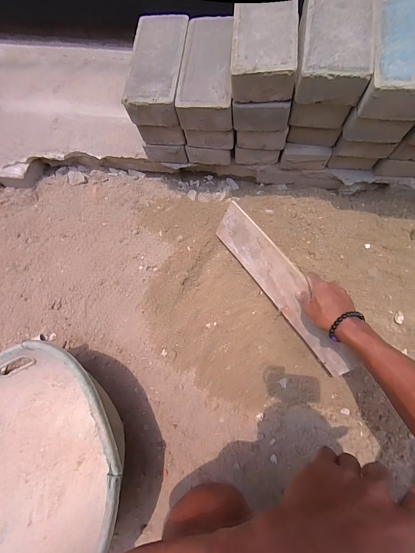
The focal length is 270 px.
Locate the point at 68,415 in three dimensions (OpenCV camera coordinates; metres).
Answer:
(-0.288, 0.289, 0.566)

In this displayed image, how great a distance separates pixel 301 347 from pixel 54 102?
0.90 meters

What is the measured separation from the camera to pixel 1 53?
80.6 cm

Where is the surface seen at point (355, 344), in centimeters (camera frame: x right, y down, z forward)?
(21.4, 9.7, 39.2)

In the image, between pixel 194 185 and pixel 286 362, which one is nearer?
pixel 286 362

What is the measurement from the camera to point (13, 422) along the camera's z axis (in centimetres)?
56.3

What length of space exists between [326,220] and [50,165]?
2.565ft

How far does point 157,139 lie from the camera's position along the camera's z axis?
24.48 inches

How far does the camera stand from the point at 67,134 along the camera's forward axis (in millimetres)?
740

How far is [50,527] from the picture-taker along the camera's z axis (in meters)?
0.49

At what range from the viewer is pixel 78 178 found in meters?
0.78

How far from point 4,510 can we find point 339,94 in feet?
3.09

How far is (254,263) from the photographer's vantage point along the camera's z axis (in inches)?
23.37

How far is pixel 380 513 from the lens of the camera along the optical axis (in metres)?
0.20

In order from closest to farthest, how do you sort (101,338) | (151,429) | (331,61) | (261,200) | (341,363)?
(331,61), (341,363), (151,429), (101,338), (261,200)

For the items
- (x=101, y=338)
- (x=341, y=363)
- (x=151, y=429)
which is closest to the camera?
(x=341, y=363)

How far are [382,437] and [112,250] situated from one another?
0.72m

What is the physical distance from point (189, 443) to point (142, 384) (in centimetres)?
15.1

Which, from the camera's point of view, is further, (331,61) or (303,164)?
(303,164)

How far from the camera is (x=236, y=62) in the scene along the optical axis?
17.00 inches

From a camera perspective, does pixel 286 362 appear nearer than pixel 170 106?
No

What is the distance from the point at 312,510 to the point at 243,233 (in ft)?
1.56

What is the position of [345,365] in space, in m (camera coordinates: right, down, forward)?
(0.248, 0.160, 0.489)
